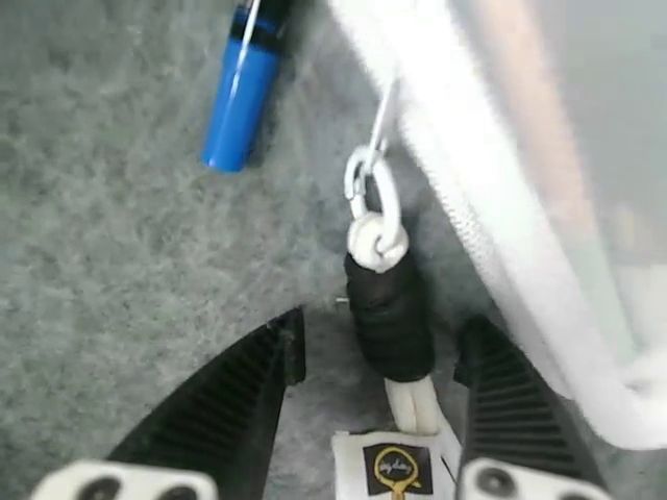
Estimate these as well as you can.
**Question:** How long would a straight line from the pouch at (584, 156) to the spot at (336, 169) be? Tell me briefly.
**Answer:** The straight-line distance between the pouch at (584, 156) and the spot at (336, 169) is 5.7 cm.

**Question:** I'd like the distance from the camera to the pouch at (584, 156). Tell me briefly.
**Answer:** The pouch at (584, 156) appears at a camera distance of 10.9 cm.

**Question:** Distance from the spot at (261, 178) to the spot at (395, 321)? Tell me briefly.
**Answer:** The spot at (395, 321) and the spot at (261, 178) sit about 4.5 cm from each other.

